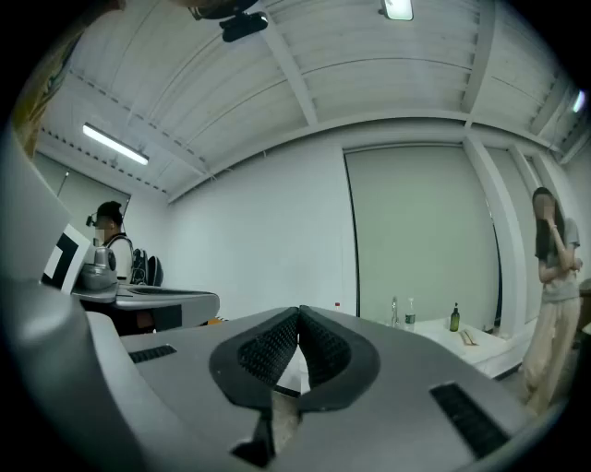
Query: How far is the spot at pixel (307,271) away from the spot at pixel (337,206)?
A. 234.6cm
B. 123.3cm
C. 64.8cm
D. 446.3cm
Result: C
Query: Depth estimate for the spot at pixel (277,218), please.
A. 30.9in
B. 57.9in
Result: B
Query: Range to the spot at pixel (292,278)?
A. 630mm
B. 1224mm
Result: B
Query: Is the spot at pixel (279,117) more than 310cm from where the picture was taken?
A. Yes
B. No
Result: B
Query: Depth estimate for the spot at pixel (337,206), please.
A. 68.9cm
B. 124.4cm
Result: B
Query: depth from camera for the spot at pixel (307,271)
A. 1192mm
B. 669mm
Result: A
